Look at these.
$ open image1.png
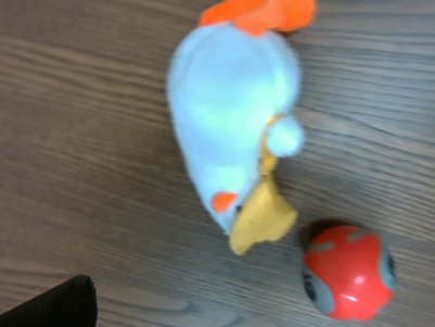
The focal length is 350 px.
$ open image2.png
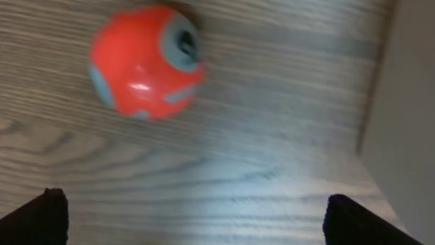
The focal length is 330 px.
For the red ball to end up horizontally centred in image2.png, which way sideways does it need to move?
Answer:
Right.
